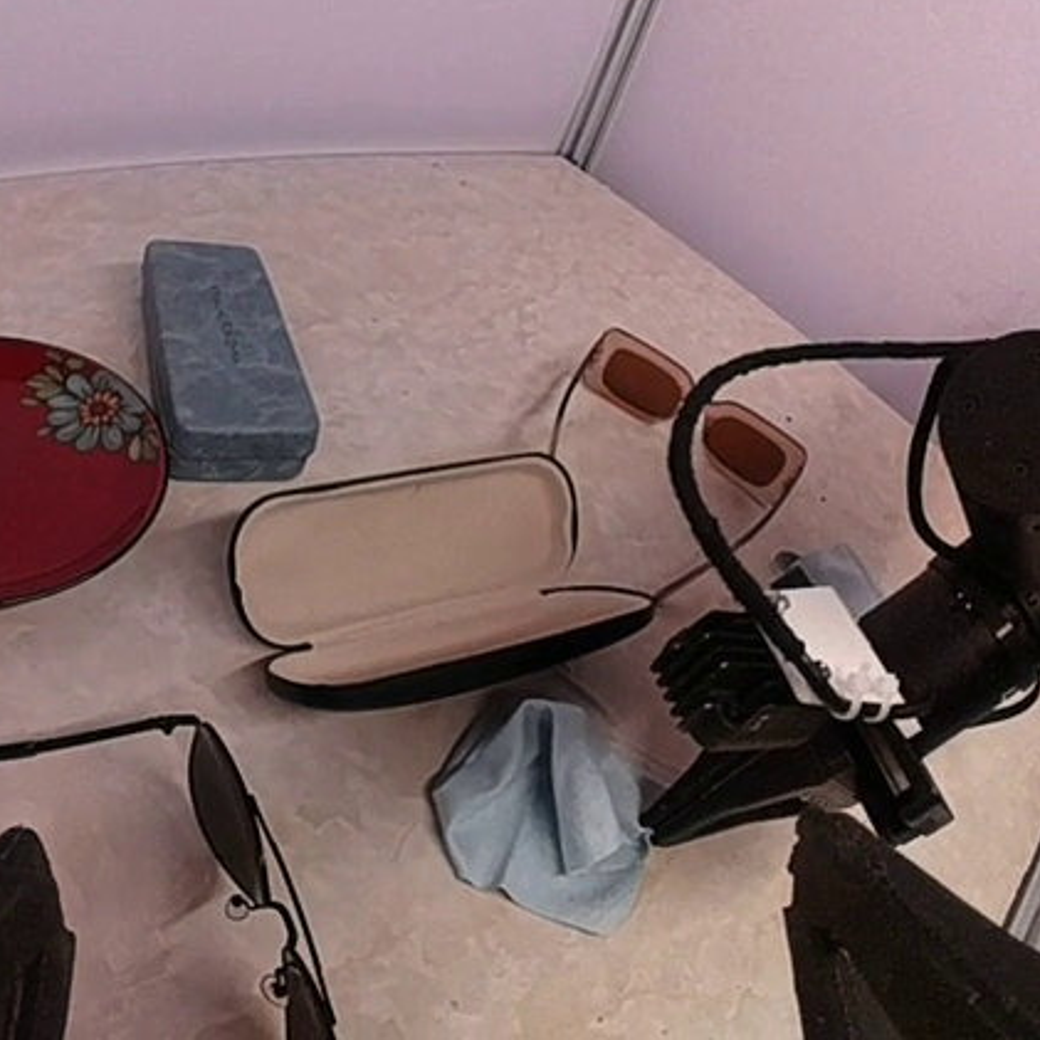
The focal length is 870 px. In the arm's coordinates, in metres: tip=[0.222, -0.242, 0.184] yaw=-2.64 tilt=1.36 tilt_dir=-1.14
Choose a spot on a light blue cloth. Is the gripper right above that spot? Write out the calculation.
Light blue cloth: at (537, 799)
Going straight down, the gripper lands: below the picture
Error right in the picture ~ 0.100 m
Error up in the picture ~ 0.115 m
Picture right, in the arm's axes = (cos(yaw), sin(yaw)) = (cos(-2.64), sin(-2.64)) = (-0.877, -0.481)
Picture up, in the arm's axes = (-sin(yaw), cos(yaw)) = (0.481, -0.877)
Move = error right * picture right + error up * picture up = 0.100 * (-0.877, -0.481) + 0.115 * (0.481, -0.877) = (-0.032, -0.149) m
New position = tip + move = (0.222, -0.242) + (-0.032, -0.149) = (0.190, -0.391) m
Distance to move = sqrt((-0.032)**2 + (-0.149)**2) = 0.152 m
Lined up (within 0.02 m)? 0.152 >= 0.02, so no
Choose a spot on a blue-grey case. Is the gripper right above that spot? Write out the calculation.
Blue-grey case: at (233, 398)
Going straight down, the gripper lands: below the picture
Error right in the picture ~ -0.040 m
Error up in the picture ~ 0.267 m
Picture right, in the arm's axes = (cos(yaw), sin(yaw)) = (cos(-2.64), sin(-2.64)) = (-0.877, -0.481)
Picture up, in the arm's axes = (-sin(yaw), cos(yaw)) = (0.481, -0.877)
Move = error right * picture right + error up * picture up = -0.040 * (-0.877, -0.481) + 0.267 * (0.481, -0.877) = (0.164, -0.215) m
New position = tip + move = (0.222, -0.242) + (0.164, -0.215) = (0.386, -0.457) m
Distance to move = sqrt(0.164**2 + (-0.215)**2) = 0.270 m
Lined up (within 0.02 m)? 0.270 >= 0.02, so no
